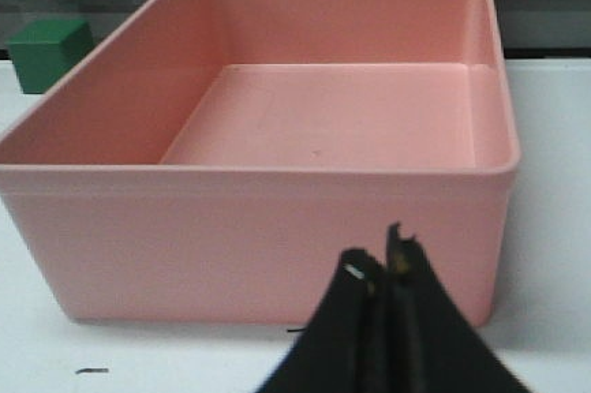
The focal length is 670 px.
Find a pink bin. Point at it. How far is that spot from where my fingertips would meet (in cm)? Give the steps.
Where the fingertips would meet: pixel (388, 298), depth ≈ 11.7 cm
Pink bin: pixel (266, 210), depth ≈ 29.6 cm
Forward = object depth - fingertip depth = 29.6 - 11.7 = 17.9 cm
Right of the fingertips ≈ -4.9 cm
Down from the fingertips ≈ 1.1 cm
Distance = sqrt(forward^2 + right^2 + down^2) = sqrt(17.9^2 + (-4.9)^2 + 1.1^2) = 18.6 cm
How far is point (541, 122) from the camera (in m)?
0.501
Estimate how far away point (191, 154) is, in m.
0.480
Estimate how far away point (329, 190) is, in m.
0.286
